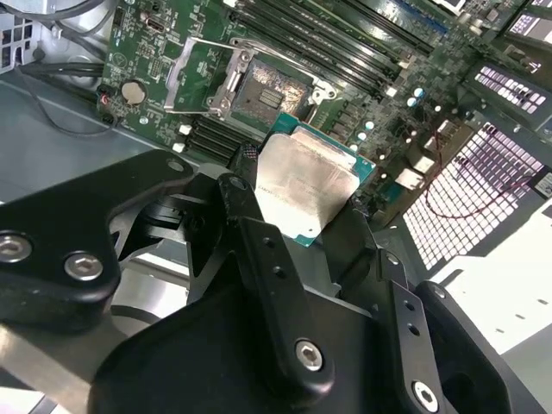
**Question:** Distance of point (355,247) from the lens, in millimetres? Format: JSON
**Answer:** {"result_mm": 128}

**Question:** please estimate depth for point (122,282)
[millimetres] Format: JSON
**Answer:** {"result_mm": 395}

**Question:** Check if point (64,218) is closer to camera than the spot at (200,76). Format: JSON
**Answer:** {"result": true}

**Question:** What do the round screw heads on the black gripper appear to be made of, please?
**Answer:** Metal

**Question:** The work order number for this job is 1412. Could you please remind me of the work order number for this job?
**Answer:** 1412

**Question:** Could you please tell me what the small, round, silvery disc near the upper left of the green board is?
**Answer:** A coin cell battery

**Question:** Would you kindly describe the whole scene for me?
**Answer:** A black robotic gripper is holding a computer processor with a silvery top and teal edges. Behind it is an open computer chassis with a green motherboard, an open processor socket, memory slots and some cables. Perforated metal panels can be seen on the right.

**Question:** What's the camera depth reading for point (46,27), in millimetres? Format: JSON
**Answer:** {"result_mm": 288}

